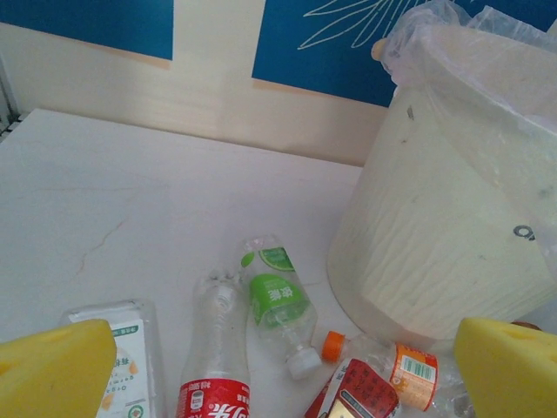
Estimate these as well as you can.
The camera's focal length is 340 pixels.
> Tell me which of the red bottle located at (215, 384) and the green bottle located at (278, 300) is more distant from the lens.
green bottle
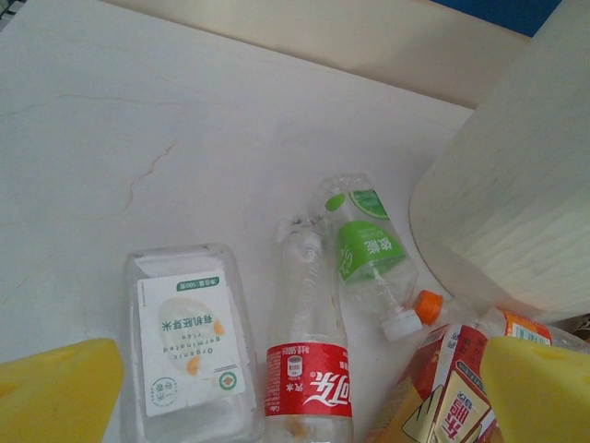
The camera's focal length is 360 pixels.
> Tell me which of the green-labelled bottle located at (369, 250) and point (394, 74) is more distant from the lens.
point (394, 74)
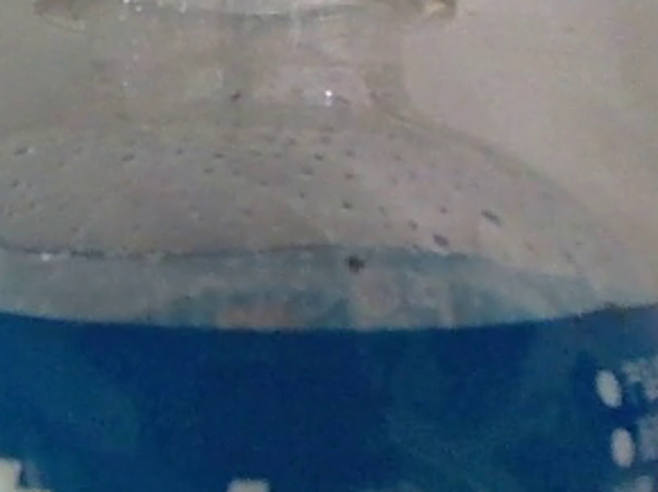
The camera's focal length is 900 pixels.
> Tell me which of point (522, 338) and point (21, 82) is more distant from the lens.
point (21, 82)
